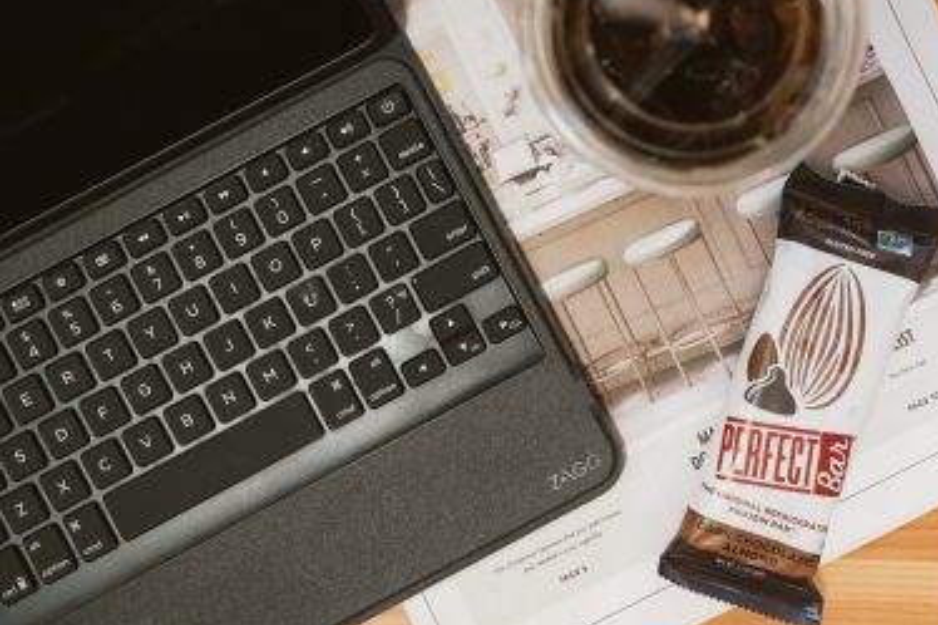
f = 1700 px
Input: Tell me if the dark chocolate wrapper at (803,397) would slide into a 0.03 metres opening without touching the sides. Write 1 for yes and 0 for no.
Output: 0
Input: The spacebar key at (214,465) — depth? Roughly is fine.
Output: 0.60 metres.
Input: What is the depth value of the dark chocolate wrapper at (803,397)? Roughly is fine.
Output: 0.62 metres.
